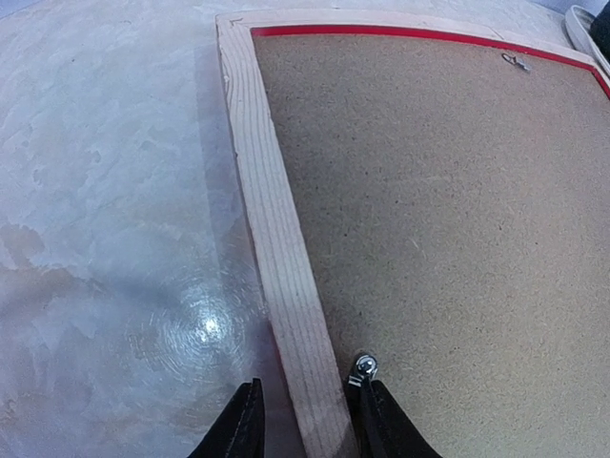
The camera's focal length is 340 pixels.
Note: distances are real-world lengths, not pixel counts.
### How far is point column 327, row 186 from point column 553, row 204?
12.5 cm.

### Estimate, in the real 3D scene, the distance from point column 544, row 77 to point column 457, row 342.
20.6 cm.

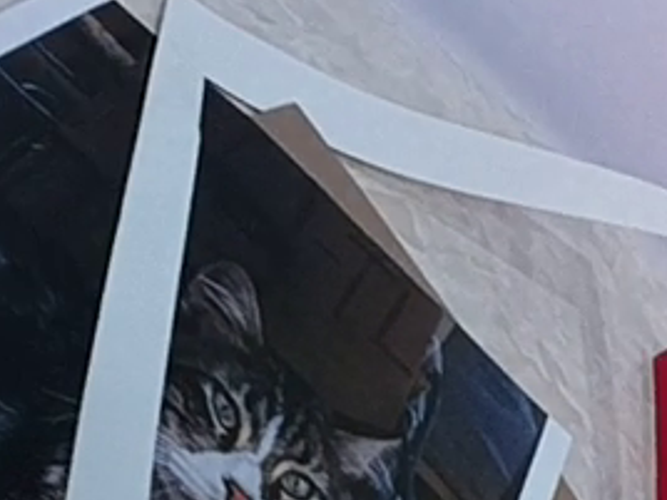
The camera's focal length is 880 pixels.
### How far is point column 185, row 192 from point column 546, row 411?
20.0 cm.

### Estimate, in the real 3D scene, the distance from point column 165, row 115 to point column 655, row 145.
39.1 cm.

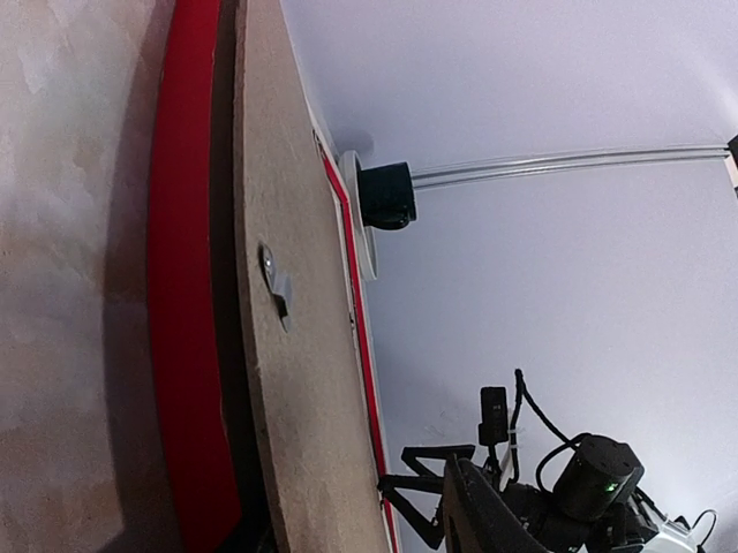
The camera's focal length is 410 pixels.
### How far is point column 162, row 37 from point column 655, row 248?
90.3 cm.

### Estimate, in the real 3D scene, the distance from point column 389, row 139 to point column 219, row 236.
58.3 cm.

